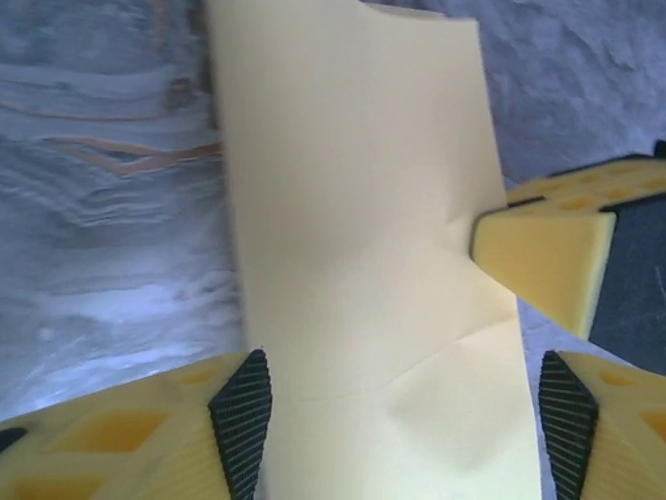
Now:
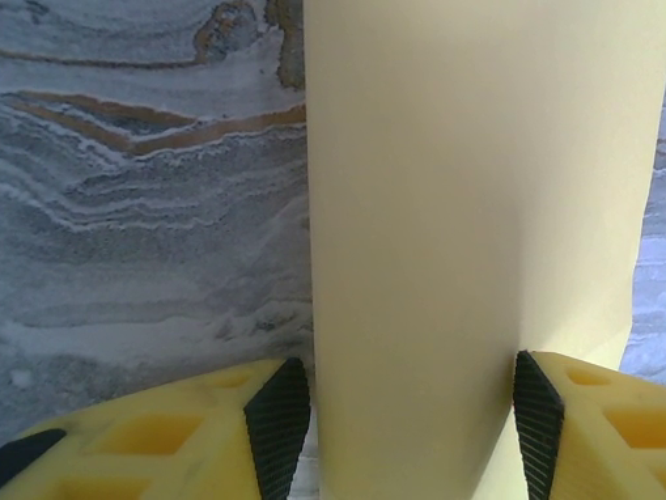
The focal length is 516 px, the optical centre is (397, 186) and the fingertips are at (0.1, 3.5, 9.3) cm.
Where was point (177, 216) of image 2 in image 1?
[148, 214]
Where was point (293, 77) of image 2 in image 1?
[217, 123]
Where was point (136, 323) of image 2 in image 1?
[122, 290]
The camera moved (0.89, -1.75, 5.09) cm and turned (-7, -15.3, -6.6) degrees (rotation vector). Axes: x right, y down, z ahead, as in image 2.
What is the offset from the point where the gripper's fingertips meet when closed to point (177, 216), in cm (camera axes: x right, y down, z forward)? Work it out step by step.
Match in image 1: (148, 214)
Lens distortion: small
Corrected for the turn = (148, 214) rotated by (7, 15.3, 6.6) degrees = (303, 132)
Shift in x = 303 - 177 = 126 px
Pixels from centre = 303 - 397 = -94 px
Depth = (focal length · move right - pixels from centre · move ahead) / shift = (516 · 0.89 - (-94) · 5.09) / 126 = (459.24 - (-478.46)) / 126 = 937.7 / 126 = 7.4 cm
Right of the camera = (x - centre x) · depth / focal length = (177 - 397) · 7.4 / 516 = -3.2 cm
Down from the camera = (y - centre y) · depth / focal length = (216 - 186) · 7.4 / 516 = 0.4 cm
Offset = (right, down, depth) - fingertips = (-3.2, 0.4, 7.4) - (0.1, 3.5, 9.3) = (-3.3, -3.1, -1.9) cm
Would the fingertips close on that exact spot? no
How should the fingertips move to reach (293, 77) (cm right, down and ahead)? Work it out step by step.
Match in image 1: (217, 123)
Lens distortion: small
Corrected for the turn = (217, 123) rotated by (7, 15.3, 6.6) degrees = (371, 50)
Shift in x = 371 - 293 = 78 px
Pixels from centre = 371 - 397 = -26 px
Depth = (focal length · move right - pixels from centre · move ahead) / shift = (516 · 0.89 - (-26) · 5.09) / 78 = (459.24 - (-132.34)) / 78 = 591.58 / 78 = 7.6 cm
Right of the camera = (x - centre x) · depth / focal length = (293 - 397) · 7.6 / 516 = -1.5 cm
Down from the camera = (y - centre y) · depth / focal length = (77 - 186) · 7.6 / 516 = -1.6 cm
Offset = (right, down, depth) - fingertips = (-1.5, -1.6, 7.6) - (0.1, 3.5, 9.3) = (-1.6, -5.1, -1.7) cm
Would the fingertips close on that exact spot? no
